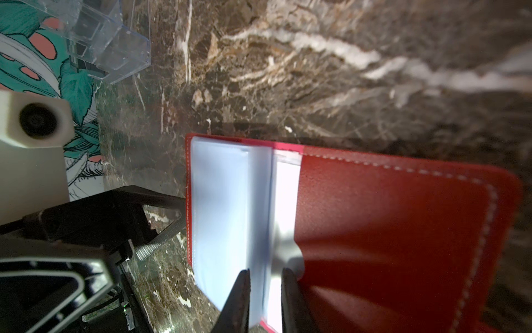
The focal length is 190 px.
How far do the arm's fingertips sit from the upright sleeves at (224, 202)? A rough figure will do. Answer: 4 cm
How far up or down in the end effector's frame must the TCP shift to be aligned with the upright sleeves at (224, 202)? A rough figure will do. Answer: up by 3 cm
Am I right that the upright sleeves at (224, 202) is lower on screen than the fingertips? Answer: no
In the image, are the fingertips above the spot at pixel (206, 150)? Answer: no
